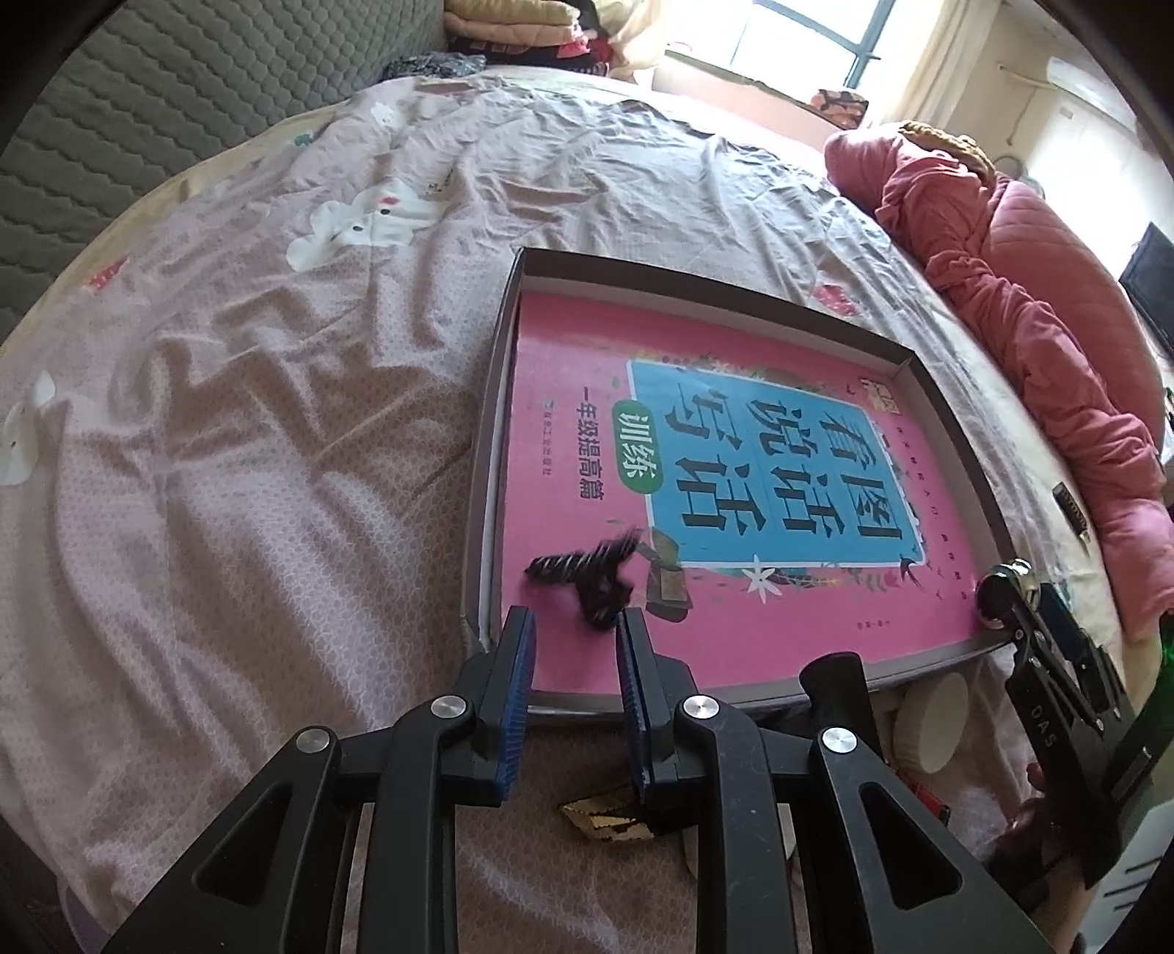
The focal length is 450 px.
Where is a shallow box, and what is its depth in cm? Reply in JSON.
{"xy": [508, 412], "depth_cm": 19.1}
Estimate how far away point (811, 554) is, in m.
0.18
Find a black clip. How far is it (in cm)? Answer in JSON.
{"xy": [587, 575], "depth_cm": 15.4}
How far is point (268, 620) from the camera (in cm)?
12.1
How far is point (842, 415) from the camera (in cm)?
24.7
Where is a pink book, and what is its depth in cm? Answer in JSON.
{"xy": [734, 439], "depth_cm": 21.1}
